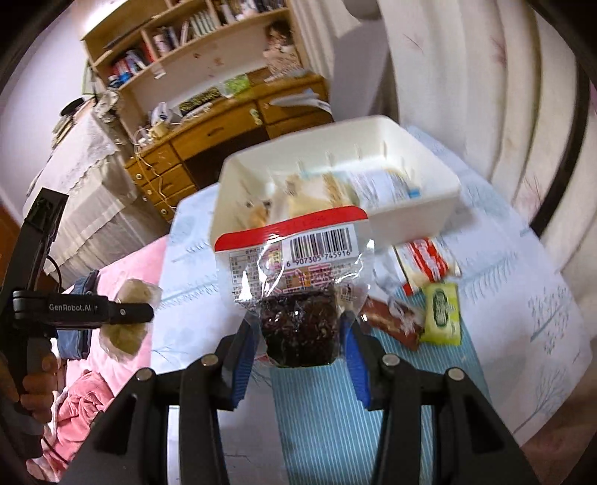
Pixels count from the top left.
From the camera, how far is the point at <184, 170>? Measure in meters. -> About 1.088 m from the camera.
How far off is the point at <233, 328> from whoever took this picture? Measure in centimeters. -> Maybe 27.9 cm.
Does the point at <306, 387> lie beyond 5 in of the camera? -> yes
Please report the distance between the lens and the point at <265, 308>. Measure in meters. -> The depth is 0.113 m.
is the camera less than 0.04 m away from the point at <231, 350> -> no
